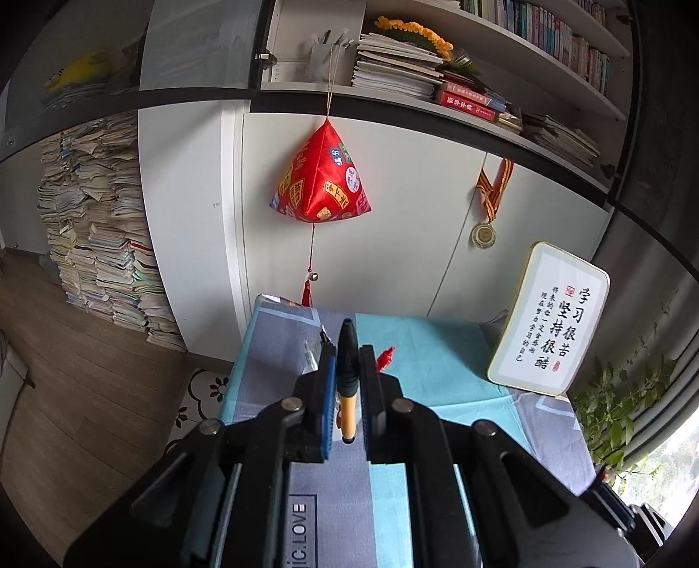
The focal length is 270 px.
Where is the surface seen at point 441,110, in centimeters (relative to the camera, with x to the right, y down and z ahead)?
(18.9, -36.7, 45.1)

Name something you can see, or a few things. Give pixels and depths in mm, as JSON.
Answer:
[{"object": "black cap", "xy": [347, 371], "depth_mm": 116}]

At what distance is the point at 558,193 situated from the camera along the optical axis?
1.704 feet

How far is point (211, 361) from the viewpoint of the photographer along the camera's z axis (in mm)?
849

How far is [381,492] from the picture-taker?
0.792 feet

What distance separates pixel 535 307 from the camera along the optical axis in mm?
352

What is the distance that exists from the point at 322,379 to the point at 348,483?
0.808ft

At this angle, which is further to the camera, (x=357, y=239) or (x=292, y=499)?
(x=357, y=239)

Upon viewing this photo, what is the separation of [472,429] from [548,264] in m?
0.393

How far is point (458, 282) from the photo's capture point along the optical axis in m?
0.699

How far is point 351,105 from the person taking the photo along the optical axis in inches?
17.90

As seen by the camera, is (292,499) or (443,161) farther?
(443,161)

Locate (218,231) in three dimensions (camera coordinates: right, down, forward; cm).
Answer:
(-29.8, -12.1, 54.1)

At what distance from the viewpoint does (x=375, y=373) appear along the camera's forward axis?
9.8cm

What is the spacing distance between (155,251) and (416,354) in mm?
674

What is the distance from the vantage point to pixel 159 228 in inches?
20.85

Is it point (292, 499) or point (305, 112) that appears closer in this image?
point (292, 499)

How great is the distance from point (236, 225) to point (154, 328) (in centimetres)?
66.4
